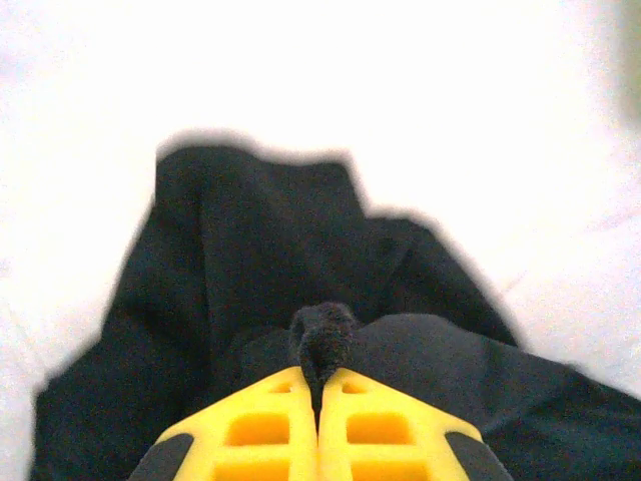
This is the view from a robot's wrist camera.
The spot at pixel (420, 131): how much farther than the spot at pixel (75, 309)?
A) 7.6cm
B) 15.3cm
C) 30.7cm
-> A
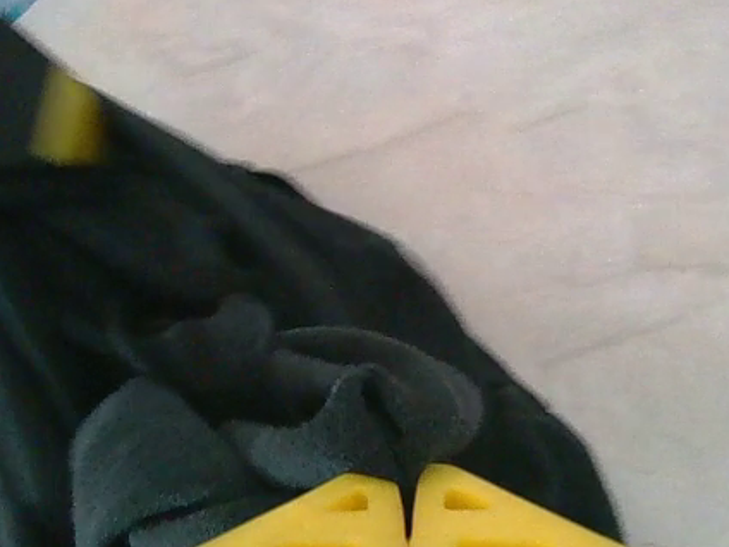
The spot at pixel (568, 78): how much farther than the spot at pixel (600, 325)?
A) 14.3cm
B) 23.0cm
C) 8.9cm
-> C
